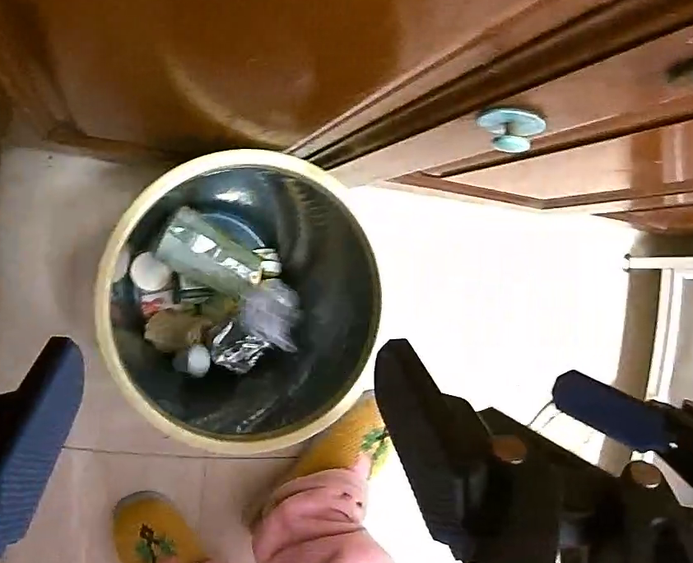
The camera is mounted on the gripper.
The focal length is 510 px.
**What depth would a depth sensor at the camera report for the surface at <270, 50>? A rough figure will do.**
8 inches

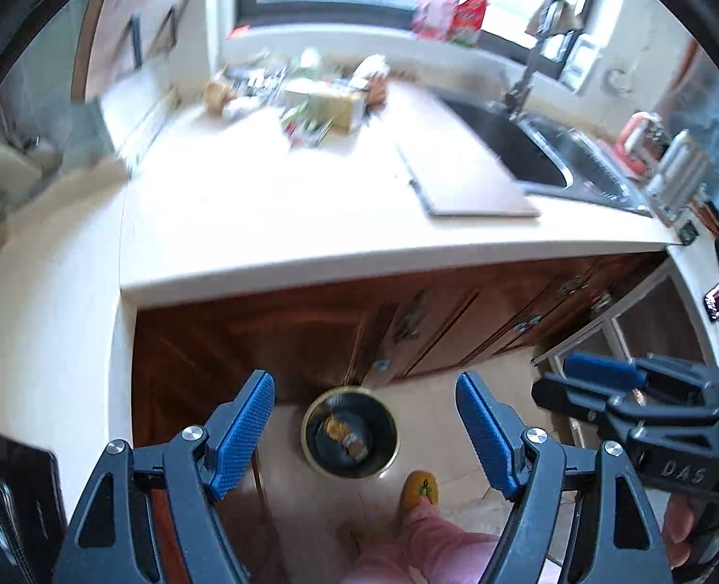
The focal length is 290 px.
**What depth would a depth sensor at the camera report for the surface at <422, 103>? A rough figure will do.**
18 inches

